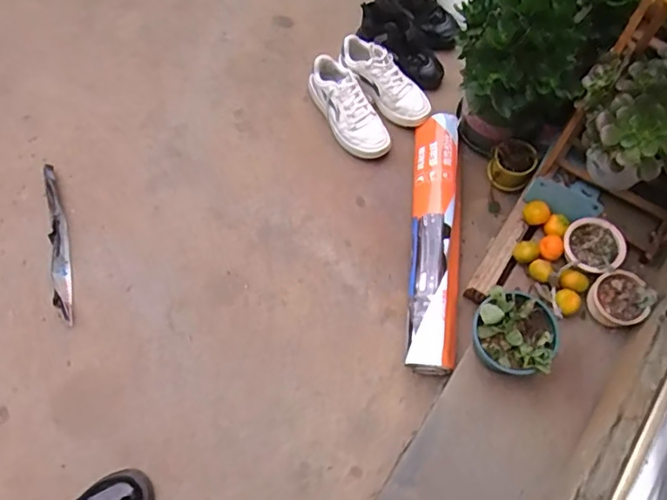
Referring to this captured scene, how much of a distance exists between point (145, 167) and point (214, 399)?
0.571 metres

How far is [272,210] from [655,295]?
78.4 cm

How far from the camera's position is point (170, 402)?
1100mm

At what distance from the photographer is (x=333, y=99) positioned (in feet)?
4.109

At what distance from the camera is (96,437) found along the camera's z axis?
1.080m

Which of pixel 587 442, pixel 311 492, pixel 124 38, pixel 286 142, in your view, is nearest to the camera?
pixel 587 442

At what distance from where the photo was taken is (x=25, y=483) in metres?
1.044

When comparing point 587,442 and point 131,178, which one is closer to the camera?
point 587,442

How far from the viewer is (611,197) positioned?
1.141 metres

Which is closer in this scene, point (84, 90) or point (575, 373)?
point (575, 373)

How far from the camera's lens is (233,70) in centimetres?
142.3

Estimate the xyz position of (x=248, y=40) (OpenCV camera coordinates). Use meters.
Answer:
(-0.220, -0.542, 1.412)

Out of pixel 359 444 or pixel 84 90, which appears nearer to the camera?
pixel 359 444

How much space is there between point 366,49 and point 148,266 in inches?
27.65

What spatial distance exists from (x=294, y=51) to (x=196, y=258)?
618mm

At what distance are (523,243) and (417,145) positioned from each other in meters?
0.338

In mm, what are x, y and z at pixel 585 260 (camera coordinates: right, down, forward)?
(485, 21, 1049)

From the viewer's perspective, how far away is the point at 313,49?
145.5cm

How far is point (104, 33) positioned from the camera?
4.850 feet

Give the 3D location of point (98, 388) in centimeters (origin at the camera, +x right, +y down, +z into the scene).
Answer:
(-47.9, 28.4, 111.4)

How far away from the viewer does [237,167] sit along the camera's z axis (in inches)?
50.26

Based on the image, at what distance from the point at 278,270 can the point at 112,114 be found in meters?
0.613

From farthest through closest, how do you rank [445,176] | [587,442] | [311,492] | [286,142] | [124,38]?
[124,38] → [286,142] → [445,176] → [311,492] → [587,442]
